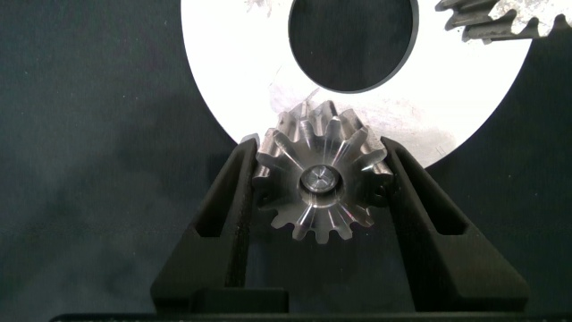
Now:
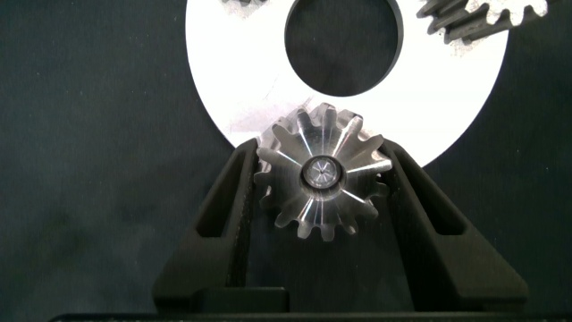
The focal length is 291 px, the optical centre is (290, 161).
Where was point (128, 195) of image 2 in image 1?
[129, 194]
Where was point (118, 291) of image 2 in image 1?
[123, 276]
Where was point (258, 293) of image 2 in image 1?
on the gripper
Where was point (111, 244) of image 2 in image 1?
[115, 236]
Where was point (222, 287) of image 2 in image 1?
on the gripper
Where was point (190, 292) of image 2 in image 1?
on the gripper
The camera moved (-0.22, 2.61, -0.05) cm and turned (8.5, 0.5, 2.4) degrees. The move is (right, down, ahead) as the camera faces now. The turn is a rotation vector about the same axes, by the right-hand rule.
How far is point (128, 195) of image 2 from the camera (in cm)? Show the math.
In image 1: (129, 194)
Lens distortion: small
Corrected for the turn = (129, 194) rotated by (-8.5, -0.5, -2.4) degrees = (123, 246)
Parallax in y = 246 - 195 = 51 px
Pixels from centre = 246 - 161 = 85 px
Depth = (focal length × move down - pixels from centre × move ahead) / parallax = (291 × 2.61 - 85 × (-0.05)) / 51 = (759.51 - (-4.25)) / 51 = 763.76 / 51 = 15.0 cm
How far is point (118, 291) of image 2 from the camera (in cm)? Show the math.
In image 1: (123, 276)
Lens distortion: small
Corrected for the turn = (123, 276) rotated by (-8.5, -0.5, -2.4) degrees = (113, 338)
Parallax in y = 338 - 291 = 47 px
Pixels from centre = 338 - 161 = 177 px
Depth = (focal length × move down - pixels from centre × move ahead) / parallax = (291 × 2.61 - 177 × (-0.05)) / 47 = (759.51 - (-8.85)) / 47 = 768.36 / 47 = 16.3 cm
